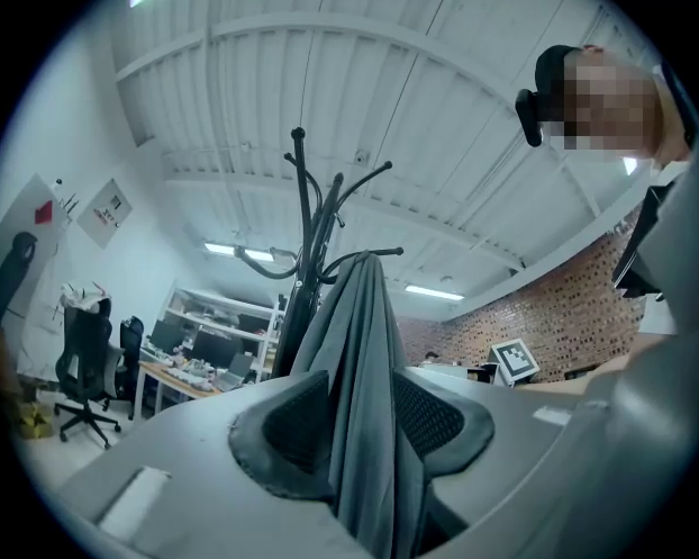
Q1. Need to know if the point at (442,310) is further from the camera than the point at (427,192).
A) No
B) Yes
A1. B

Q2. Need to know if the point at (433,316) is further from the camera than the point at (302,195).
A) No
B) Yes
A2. B

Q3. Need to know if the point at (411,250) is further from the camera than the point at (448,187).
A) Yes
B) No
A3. A

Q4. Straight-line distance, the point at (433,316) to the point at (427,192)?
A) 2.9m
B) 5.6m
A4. A

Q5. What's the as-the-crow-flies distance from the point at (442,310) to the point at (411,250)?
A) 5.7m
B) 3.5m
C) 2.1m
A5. C

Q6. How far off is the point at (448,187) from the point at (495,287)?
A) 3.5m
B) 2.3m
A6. B

